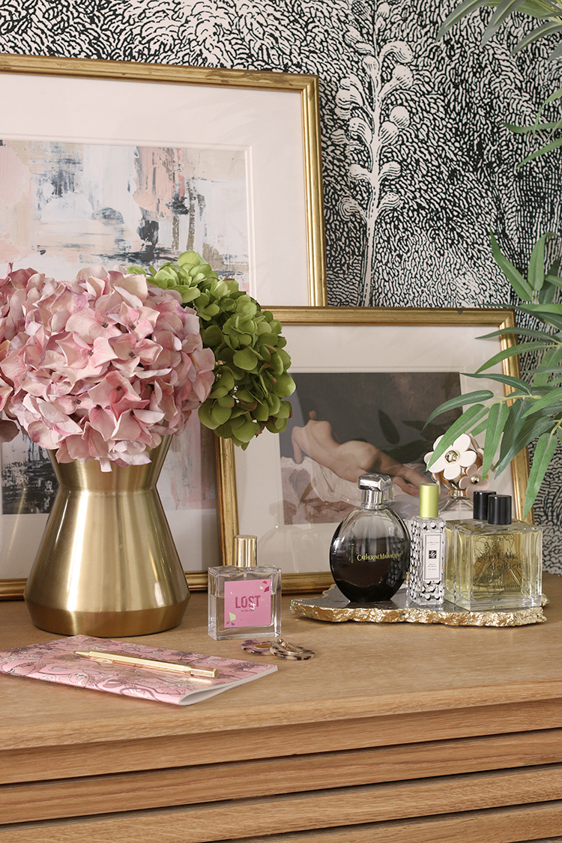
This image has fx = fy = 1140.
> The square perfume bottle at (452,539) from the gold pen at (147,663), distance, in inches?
Approximately 11.8 inches
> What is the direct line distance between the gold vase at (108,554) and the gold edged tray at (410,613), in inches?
Approximately 10.0 inches
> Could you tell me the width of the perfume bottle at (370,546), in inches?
Approximately 2.5 inches
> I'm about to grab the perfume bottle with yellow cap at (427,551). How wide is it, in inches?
Approximately 1.1 inches
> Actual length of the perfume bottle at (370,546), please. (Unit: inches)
Approximately 4.3 inches
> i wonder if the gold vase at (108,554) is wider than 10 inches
Nope
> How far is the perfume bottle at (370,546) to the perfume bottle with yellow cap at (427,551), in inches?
Approximately 2.0 inches
